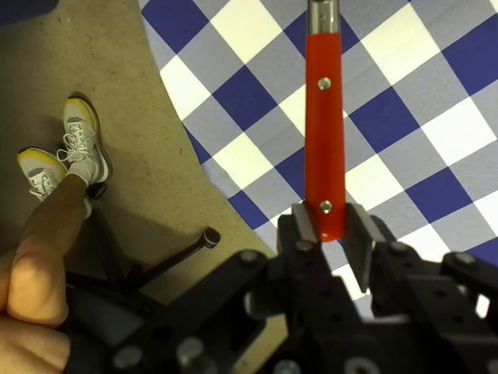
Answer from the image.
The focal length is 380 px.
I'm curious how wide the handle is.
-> 1.6 centimeters
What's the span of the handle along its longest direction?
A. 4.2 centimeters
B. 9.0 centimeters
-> B
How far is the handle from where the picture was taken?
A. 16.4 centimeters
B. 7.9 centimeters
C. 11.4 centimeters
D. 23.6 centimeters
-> A
